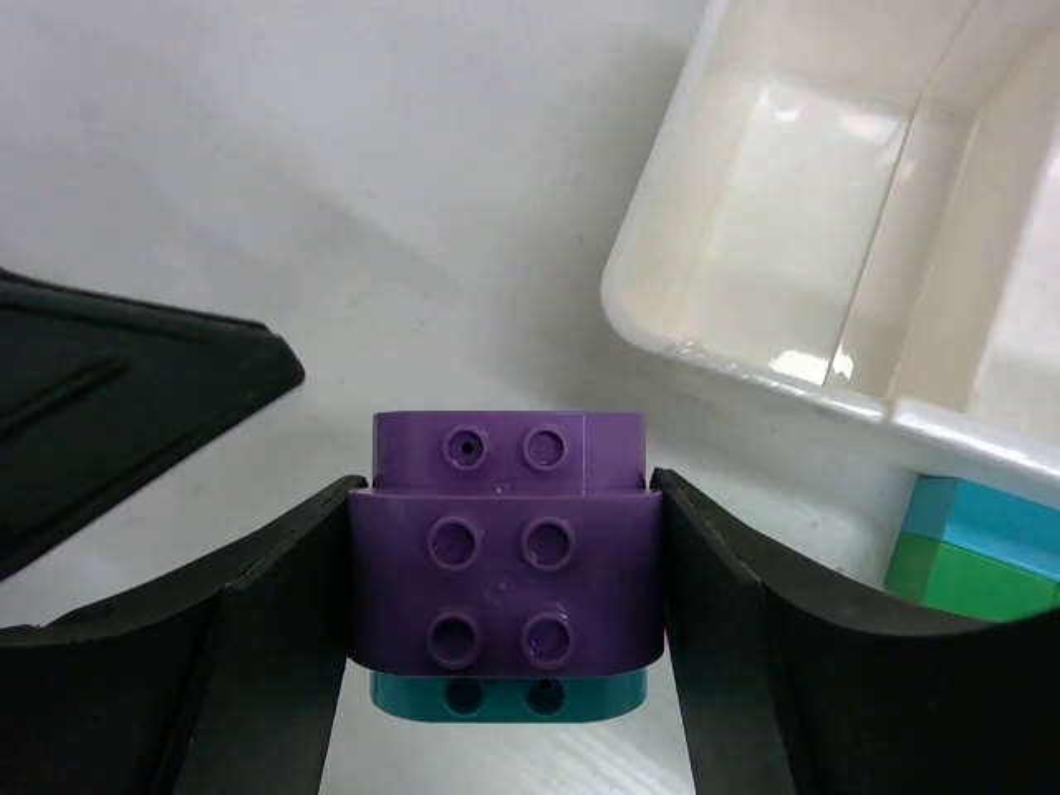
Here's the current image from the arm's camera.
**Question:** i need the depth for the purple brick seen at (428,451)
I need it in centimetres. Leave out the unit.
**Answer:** 12.9

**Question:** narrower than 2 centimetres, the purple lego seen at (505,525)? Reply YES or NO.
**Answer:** NO.

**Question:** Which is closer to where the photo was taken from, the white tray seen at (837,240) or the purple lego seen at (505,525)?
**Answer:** purple lego

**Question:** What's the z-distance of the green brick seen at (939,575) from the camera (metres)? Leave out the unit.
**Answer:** 0.185

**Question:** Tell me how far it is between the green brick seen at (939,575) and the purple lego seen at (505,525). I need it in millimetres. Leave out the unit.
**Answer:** 142

